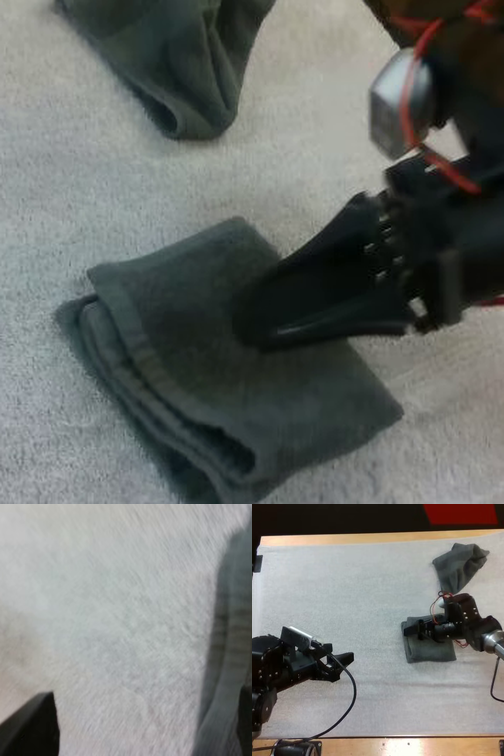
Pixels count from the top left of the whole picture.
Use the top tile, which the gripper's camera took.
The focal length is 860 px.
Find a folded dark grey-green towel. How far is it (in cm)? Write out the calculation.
Pixel: (204, 381)
Opposite edges: (146, 256), (305, 467)
Span in the image = sqrt((305 - 146)**2 + (467 - 256)**2) = 264 px
Real span ~ 13.0 cm
Depth = focal length * real span / span in the image = 860 * 13.0 / 264 = 42.3 cm
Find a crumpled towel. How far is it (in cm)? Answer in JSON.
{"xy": [178, 36], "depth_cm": 50.9}
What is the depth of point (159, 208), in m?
0.458
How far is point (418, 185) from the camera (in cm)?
32.3
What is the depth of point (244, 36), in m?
0.524
